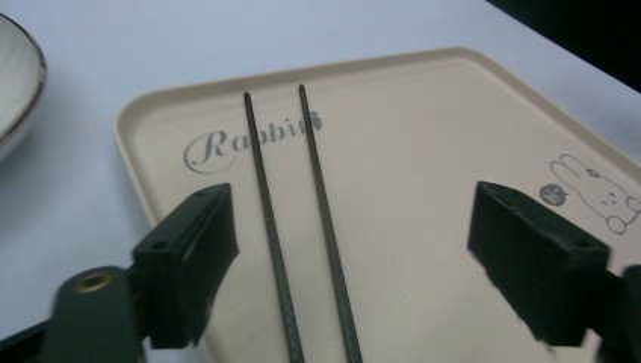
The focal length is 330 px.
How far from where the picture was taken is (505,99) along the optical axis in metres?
0.334

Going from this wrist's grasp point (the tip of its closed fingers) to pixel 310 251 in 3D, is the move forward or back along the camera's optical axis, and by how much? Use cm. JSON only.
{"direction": "forward", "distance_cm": 5.7}

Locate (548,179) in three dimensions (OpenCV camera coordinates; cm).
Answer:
(18.4, -0.2, 26.4)

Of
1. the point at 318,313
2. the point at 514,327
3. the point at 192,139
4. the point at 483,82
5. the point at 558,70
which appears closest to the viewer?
the point at 318,313

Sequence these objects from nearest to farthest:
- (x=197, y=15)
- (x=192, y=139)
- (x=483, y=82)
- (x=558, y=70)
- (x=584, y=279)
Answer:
(x=584, y=279) → (x=192, y=139) → (x=197, y=15) → (x=483, y=82) → (x=558, y=70)

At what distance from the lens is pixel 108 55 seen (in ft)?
0.757

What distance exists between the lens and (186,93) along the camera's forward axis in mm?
215

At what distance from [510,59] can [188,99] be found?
38.8cm

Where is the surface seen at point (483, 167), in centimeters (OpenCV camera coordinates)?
(12.5, -1.1, 25.2)

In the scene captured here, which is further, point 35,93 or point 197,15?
point 197,15

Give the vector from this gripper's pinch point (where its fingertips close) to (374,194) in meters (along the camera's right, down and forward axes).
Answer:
(0.024, 0.000, 0.093)

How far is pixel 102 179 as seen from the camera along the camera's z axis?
17.0 cm

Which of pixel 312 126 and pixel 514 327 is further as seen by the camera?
pixel 312 126

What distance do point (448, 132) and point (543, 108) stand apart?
14.0 centimetres

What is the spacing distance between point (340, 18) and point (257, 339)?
0.337 metres

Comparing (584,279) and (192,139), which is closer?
(584,279)

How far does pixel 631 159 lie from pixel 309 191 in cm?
30.4

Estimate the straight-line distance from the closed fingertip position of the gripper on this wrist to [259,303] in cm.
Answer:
6.9

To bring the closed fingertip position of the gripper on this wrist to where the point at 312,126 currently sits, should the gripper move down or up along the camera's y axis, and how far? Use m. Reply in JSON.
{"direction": "up", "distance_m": 0.047}

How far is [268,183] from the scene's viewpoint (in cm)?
19.2

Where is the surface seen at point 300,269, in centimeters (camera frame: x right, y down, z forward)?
(-1.0, 4.4, 16.3)

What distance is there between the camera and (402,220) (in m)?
0.199

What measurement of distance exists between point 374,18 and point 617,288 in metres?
0.386

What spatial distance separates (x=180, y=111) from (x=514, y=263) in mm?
202

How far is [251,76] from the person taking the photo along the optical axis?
0.780 ft

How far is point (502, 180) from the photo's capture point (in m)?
0.247

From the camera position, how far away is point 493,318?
6.77 inches
